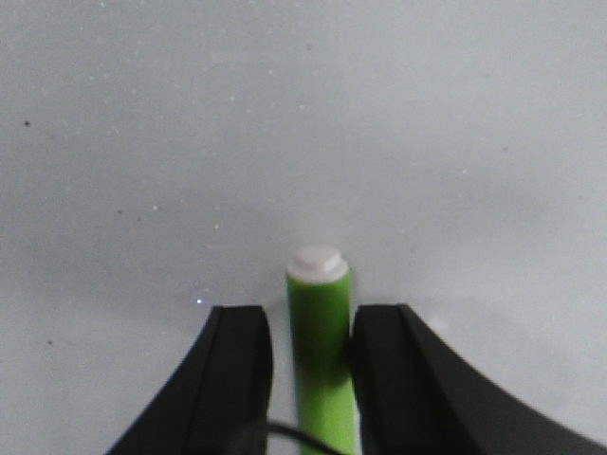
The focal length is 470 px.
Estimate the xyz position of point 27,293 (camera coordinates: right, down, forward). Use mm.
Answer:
(-71, 20, 122)

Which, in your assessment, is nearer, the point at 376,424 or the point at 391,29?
the point at 376,424

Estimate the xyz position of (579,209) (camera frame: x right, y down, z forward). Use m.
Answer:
(0.072, -0.002, 0.122)

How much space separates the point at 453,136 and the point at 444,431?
0.226ft

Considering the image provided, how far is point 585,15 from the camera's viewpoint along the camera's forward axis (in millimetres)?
110

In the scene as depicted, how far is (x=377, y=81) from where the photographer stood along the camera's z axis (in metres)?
0.112

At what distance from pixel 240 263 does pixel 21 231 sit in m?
0.055

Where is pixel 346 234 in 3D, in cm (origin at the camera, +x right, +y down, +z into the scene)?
(1.2, 0.5, 12.1)

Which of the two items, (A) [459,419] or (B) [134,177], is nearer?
(A) [459,419]

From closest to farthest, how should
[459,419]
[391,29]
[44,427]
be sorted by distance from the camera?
[459,419] → [391,29] → [44,427]

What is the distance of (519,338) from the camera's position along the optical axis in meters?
0.131

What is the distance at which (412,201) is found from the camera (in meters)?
0.120

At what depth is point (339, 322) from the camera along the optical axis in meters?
0.116

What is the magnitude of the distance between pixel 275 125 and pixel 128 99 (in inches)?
1.38

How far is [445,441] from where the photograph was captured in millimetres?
75

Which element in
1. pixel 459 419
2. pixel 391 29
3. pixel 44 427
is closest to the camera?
pixel 459 419

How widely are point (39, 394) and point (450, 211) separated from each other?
12.2 centimetres

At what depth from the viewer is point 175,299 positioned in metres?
0.124

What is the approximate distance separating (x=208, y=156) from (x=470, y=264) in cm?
7.4

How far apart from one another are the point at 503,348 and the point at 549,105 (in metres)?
0.066

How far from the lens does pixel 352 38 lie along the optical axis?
10.9 cm

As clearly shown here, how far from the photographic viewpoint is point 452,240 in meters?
0.123

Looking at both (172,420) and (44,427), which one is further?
(44,427)
